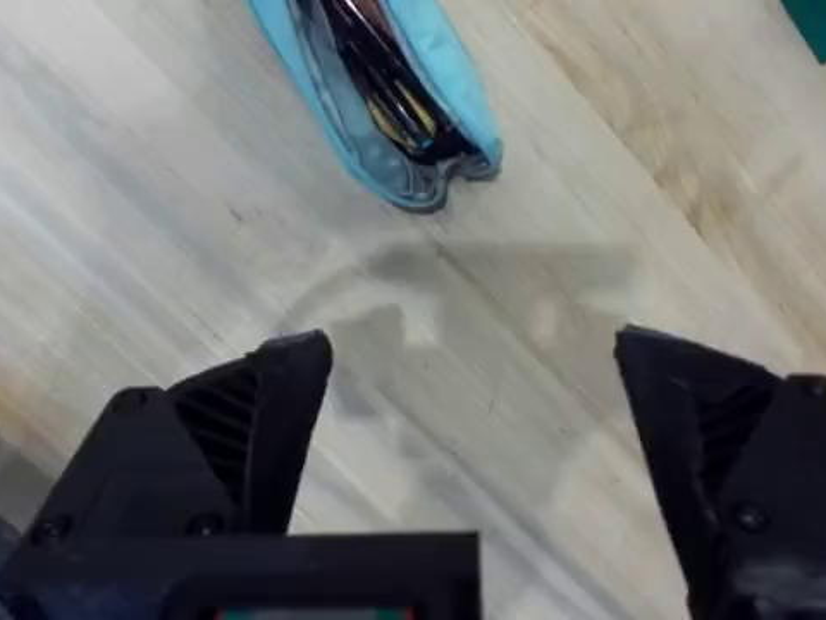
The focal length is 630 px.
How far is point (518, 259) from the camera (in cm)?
41.1
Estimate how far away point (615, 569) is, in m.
0.446
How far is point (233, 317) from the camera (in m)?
0.395
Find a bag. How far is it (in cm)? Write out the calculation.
Location: (376, 57)
Opposite edges: (318, 119), (456, 38)
Size in the image = √((456 - 318)² + (119 - 38)²) = 160 px
Physical size ≈ 8.0 cm
Distance = focal length × physical size / size in the image = 630 × 8.0 / 160 = 31.5 cm
